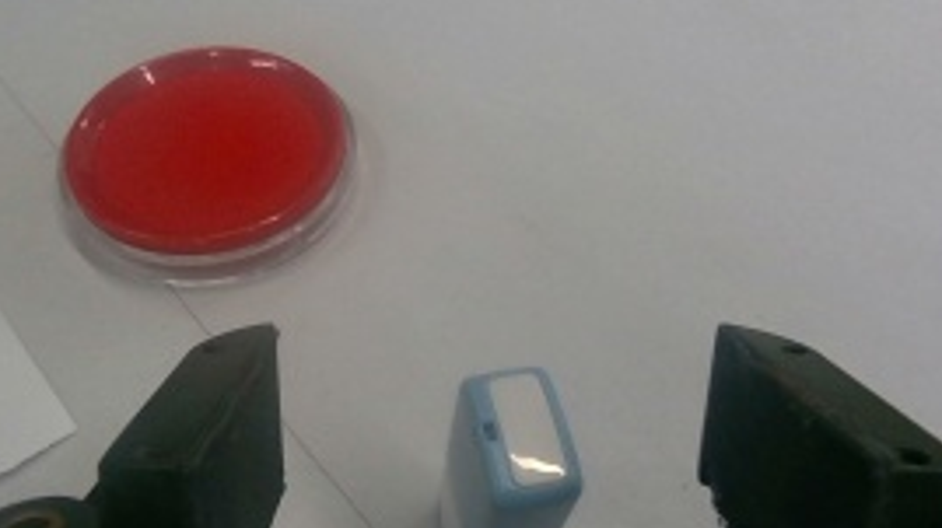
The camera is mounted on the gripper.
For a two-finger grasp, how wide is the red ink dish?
0.075 m
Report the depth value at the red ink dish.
0.209 m
